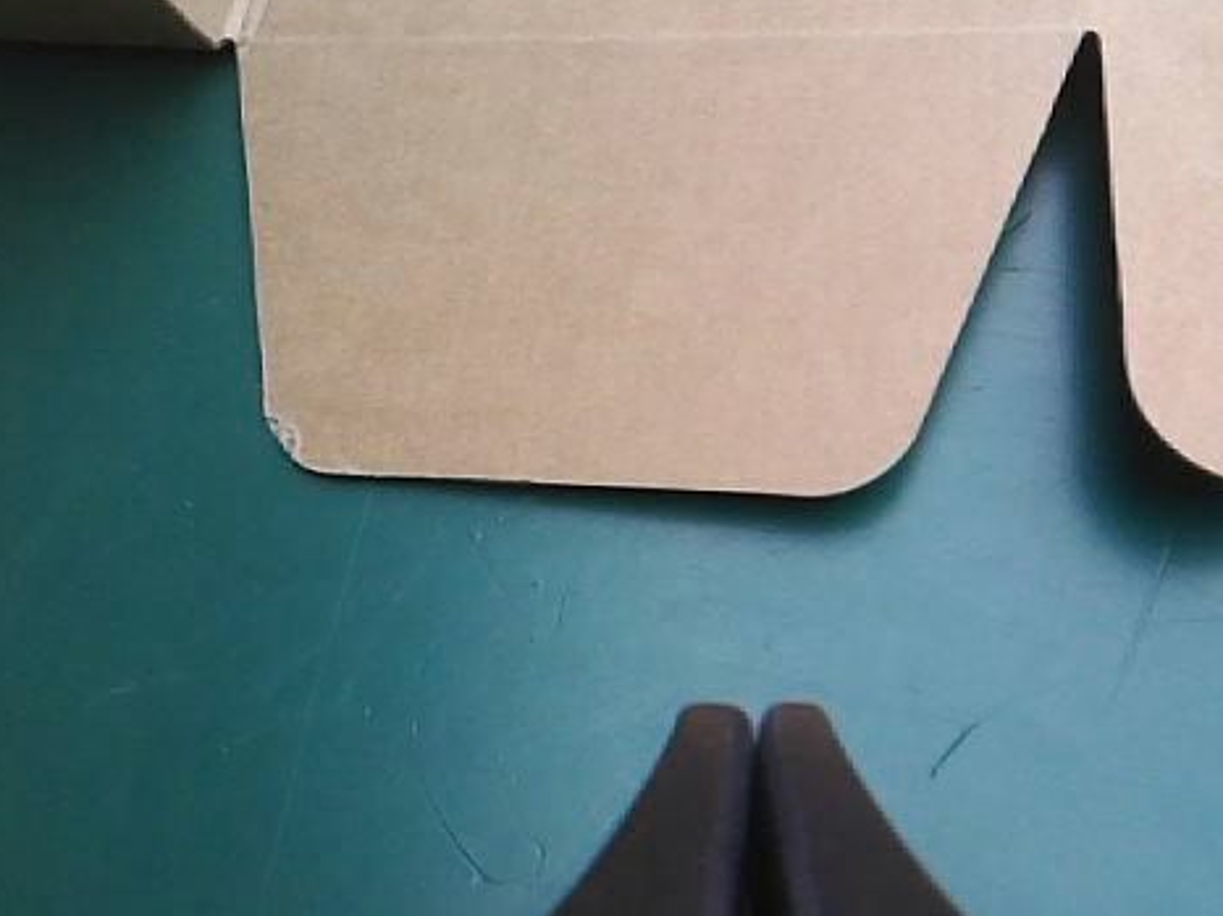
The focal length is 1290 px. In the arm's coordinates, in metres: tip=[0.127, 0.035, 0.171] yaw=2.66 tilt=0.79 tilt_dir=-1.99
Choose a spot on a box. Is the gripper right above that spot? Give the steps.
Box: pixel (612, 255)
Going straight down, the gripper lands at: (775, 903)
Offset right in the picture ~ -0.033 m
Offset up in the picture ~ 0.122 m
Picture right, in the arm's axes = (cos(yaw), sin(yaw)) = (cos(2.66), sin(2.66)) = (-0.886, 0.463)
Picture up, in the arm's axes = (-sin(yaw), cos(yaw)) = (-0.463, -0.886)
Move = offset right * picture right + offset up * picture up = -0.033 * (-0.886, 0.463) + 0.122 * (-0.463, -0.886) = (-0.027, -0.123) m
Target = tip + move = (0.127, 0.035) + (-0.027, -0.123) = (0.100, -0.088) m
Distance to move = sqrt((-0.027)**2 + (-0.123)**2) = 0.126 m
Lined up (within 0.02 m)? 0.126 >= 0.02, so no
